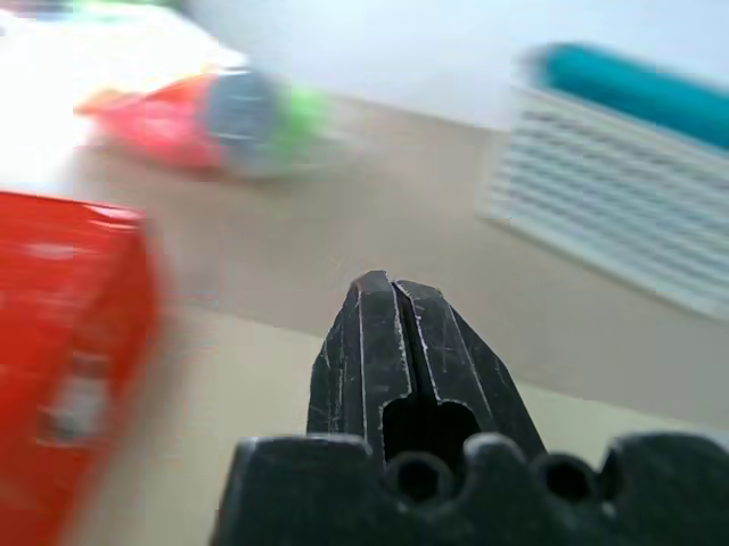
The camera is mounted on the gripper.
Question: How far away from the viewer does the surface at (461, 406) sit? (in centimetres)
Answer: In this image, the depth of the surface at (461, 406) is roughly 6.1 cm.

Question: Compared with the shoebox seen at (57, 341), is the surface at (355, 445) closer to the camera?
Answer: Yes

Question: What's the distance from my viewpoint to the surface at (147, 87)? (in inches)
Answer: The surface at (147, 87) has a depth from the camera of 13.9 in.

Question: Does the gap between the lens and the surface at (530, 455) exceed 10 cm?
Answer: No

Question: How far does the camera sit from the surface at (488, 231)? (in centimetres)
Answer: The surface at (488, 231) has a depth from the camera of 38.7 cm.

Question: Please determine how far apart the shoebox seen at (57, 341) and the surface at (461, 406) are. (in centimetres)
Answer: Measured point to point, the shoebox seen at (57, 341) and the surface at (461, 406) are 18.6 cm apart.

